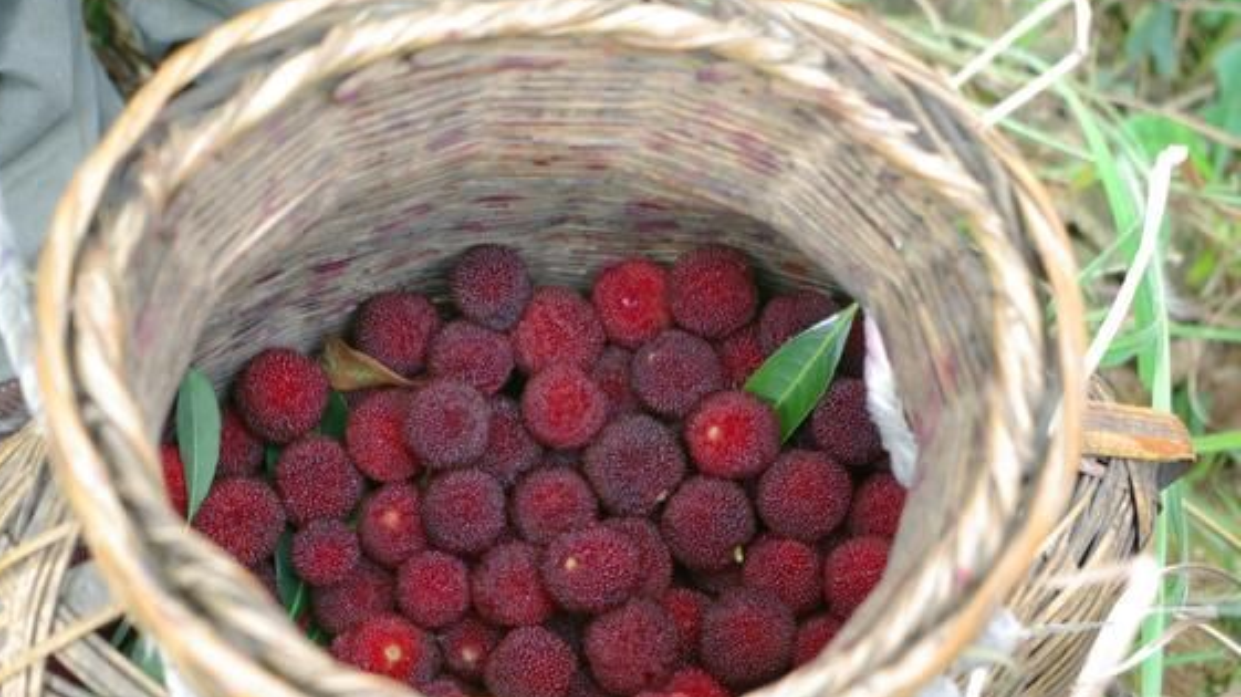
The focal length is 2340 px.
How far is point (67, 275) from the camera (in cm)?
46.2
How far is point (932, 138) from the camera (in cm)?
50.8
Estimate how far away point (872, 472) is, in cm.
61.7
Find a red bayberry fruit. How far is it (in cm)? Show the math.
Pixel: (633, 465)
Edges: (602, 503), (666, 428)
Size in the image = √((666 - 602)² + (503 - 428)²) = 99 px
Actual size ≈ 2.6 cm
Depth = focal length × actual size / size in the image = 2340 × 2.6 / 99 = 61.5 cm
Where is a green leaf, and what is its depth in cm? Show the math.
Pixel: (197, 437)
Edges: (193, 518), (197, 370)
Size in the image = √((197 - 193)² + (518 - 370)²) = 148 px
Actual size ≈ 3.5 cm
Depth = focal length × actual size / size in the image = 2340 × 3.5 / 148 = 55.3 cm
